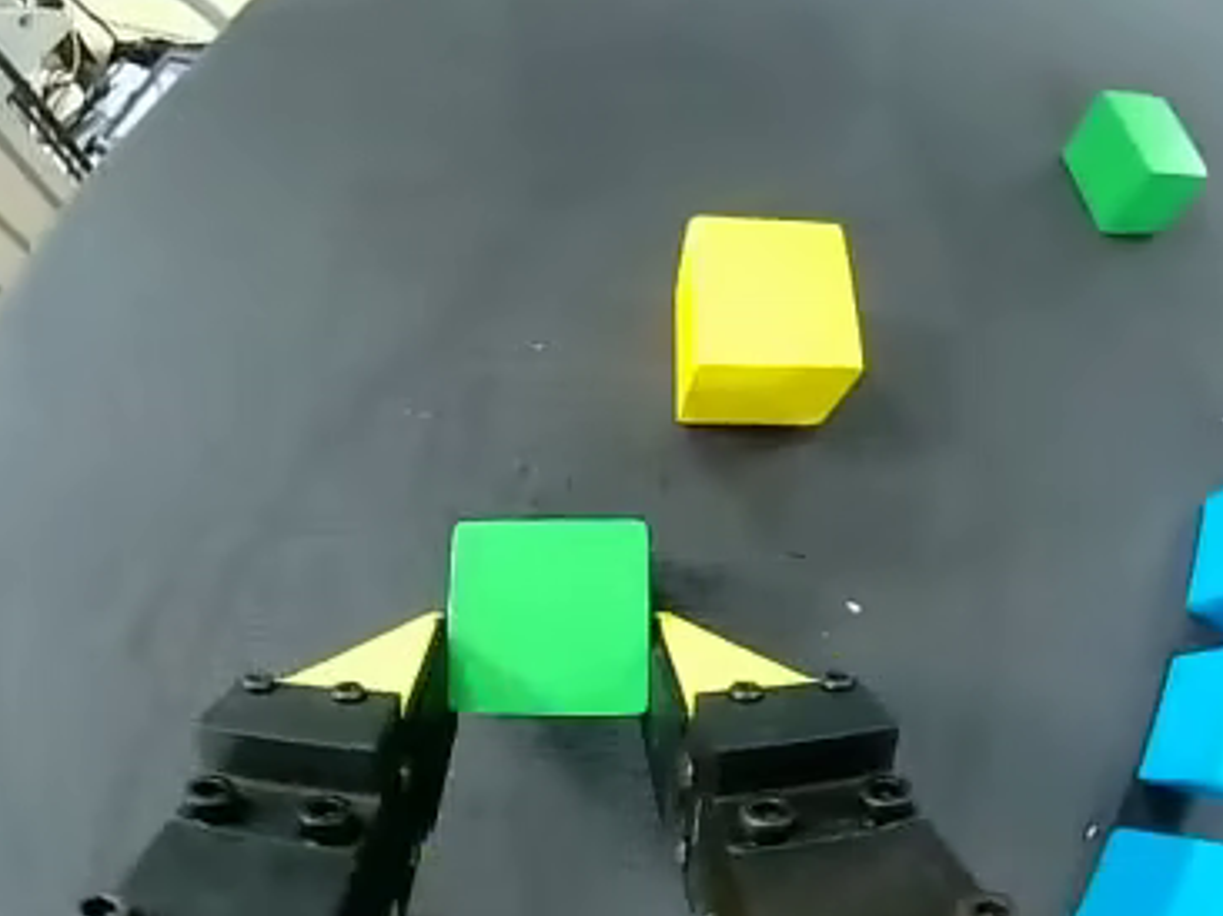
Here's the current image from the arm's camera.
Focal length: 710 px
Question: To move the view from the yellow cube at (770, 339) over to the green cube at (546, 593), should the frame pan left or right?
Answer: Left.

Question: Moving a pointer leftward across the image, is the green cube at (546, 593) reached after the yellow cube at (770, 339)?
Answer: Yes.

Question: In top-left-origin pixel coordinates, would checking whether the y of the yellow cube at (770, 339) is below the y of the green cube at (546, 593) numerically return true?
Answer: Yes.

